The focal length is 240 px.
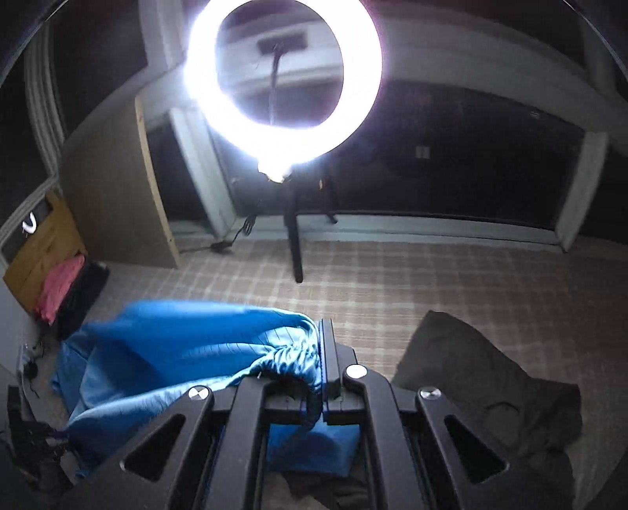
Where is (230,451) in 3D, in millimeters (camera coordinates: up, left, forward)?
(-46, 20, 43)

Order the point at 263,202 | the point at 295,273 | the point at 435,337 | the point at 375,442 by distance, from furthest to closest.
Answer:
the point at 263,202
the point at 295,273
the point at 435,337
the point at 375,442

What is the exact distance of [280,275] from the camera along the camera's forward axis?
0.44 meters

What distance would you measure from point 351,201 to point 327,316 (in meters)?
0.25

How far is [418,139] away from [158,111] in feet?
1.63

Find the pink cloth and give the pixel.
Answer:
(59, 290)

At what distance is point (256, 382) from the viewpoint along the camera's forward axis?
0.07 m

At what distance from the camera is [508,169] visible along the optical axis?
0.35 meters

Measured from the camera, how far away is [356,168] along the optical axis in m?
0.44

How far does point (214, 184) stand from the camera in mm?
485

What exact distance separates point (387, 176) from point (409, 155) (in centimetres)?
6.2

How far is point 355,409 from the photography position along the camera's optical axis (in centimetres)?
6.7

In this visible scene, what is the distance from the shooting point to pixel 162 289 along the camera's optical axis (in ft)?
1.50

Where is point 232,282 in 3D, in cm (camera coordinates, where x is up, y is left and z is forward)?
(-3.8, 15.6, 44.6)

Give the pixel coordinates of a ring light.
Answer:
[285, 75]

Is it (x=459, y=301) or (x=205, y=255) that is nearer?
(x=459, y=301)

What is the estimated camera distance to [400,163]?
409 millimetres

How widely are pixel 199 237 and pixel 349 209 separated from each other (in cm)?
38.7

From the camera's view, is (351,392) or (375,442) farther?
(351,392)
